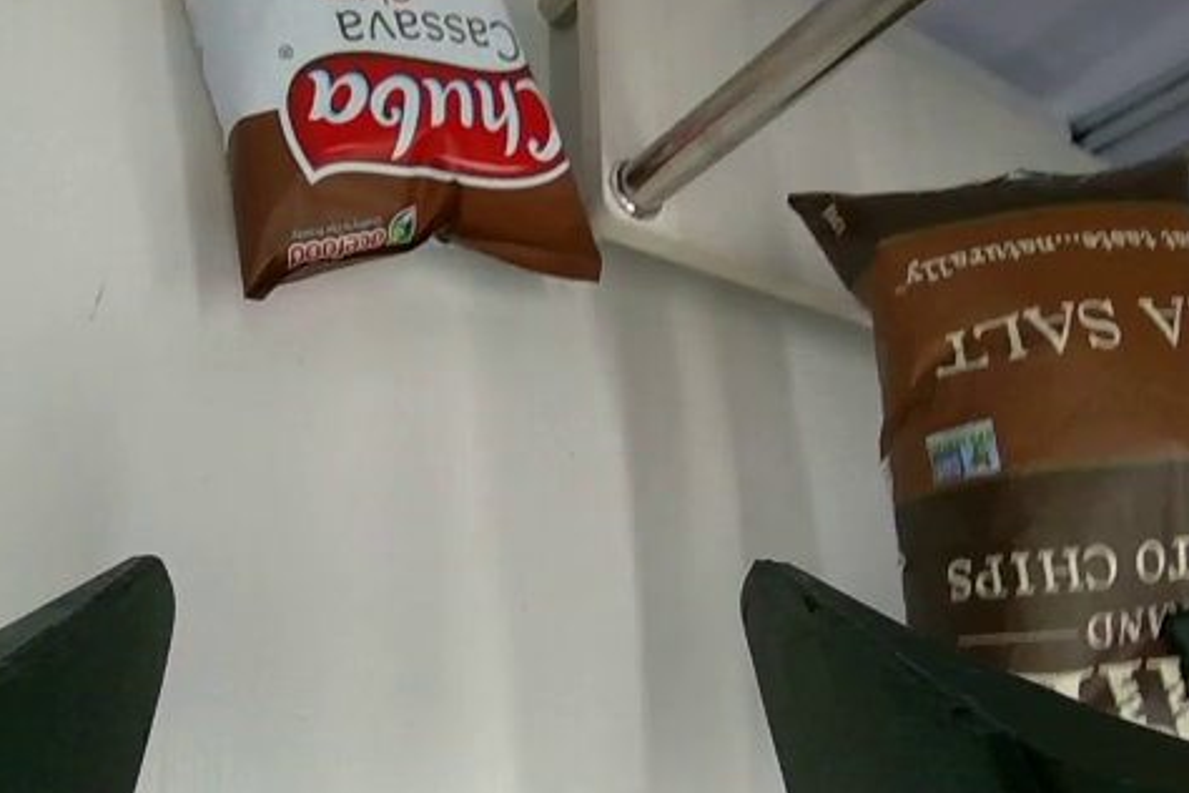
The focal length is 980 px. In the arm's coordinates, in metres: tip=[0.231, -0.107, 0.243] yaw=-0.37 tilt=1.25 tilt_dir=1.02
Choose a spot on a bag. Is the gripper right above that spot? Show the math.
Bag: pixel (377, 99)
Where the gripper would land: (145, 708)
Gap right in the picture ≈ 0.047 m
Gap up in the picture ≈ 0.231 m
Picture right, in the arm's axes = (cos(yaw), sin(yaw)) = (cos(-0.37), sin(-0.37)) = (0.932, -0.362)
Picture up, in the arm's axes = (-sin(yaw), cos(yaw)) = (0.362, 0.932)
Move = gap right · picture right + gap up · picture up = 0.047 · (0.932, -0.362) + 0.231 · (0.362, 0.932) = (0.127, 0.198) m
Goal = tip + move = (0.231, -0.107) + (0.127, 0.198) = (0.358, 0.091) m
Distance to move = √(0.127² + 0.198²) = 0.235 m
Lined up (within 0.02 m)? 0.235 ≥ 0.02, so no
